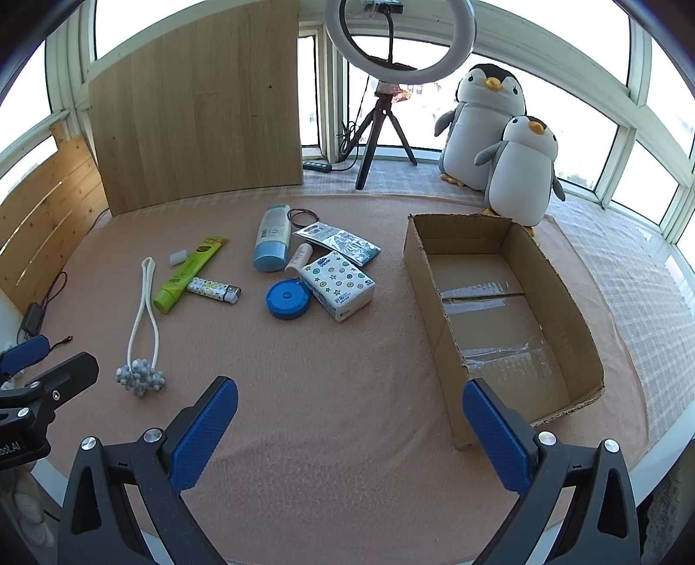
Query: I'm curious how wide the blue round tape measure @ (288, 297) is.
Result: around 1.9 in
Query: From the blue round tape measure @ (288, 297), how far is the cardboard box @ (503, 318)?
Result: around 10.1 in
